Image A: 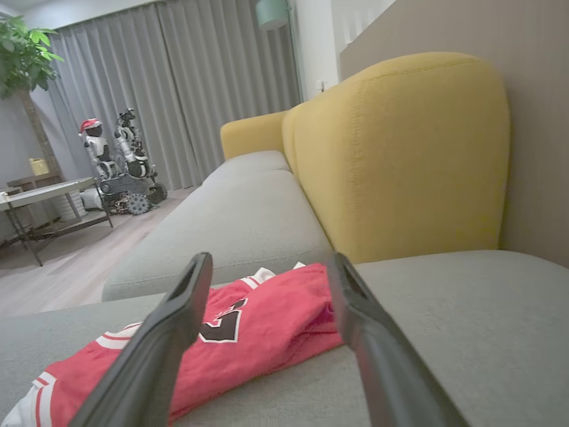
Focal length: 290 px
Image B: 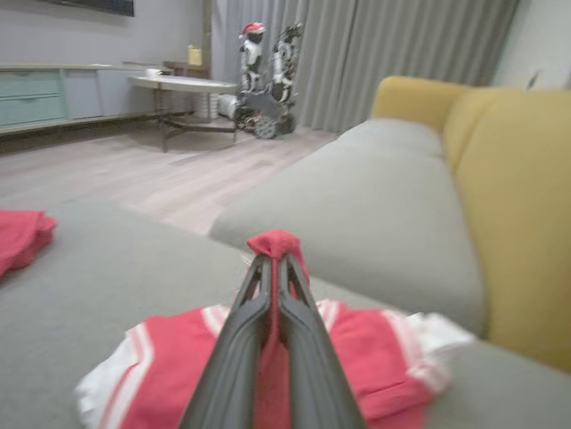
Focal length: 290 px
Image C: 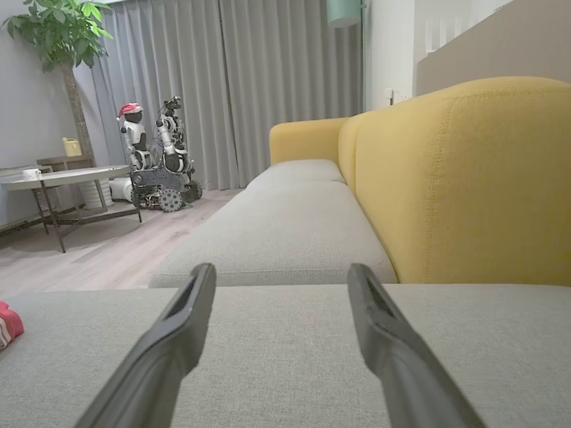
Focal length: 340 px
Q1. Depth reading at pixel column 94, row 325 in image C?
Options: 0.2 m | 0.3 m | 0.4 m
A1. 0.4 m

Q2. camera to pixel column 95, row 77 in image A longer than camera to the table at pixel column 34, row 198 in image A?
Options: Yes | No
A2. Yes

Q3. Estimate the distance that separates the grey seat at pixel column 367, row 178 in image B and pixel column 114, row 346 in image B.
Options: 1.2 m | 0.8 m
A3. 0.8 m

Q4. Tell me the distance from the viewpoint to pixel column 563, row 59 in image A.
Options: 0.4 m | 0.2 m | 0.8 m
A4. 0.4 m

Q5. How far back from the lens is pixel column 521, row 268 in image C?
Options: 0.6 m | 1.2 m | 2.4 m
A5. 0.6 m

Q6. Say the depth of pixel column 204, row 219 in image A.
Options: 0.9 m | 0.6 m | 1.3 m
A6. 0.9 m

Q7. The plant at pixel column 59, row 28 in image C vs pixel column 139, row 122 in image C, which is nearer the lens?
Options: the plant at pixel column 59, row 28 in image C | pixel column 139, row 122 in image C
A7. the plant at pixel column 59, row 28 in image C

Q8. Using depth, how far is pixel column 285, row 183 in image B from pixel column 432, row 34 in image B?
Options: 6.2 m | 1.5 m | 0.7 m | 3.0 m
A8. 3.0 m

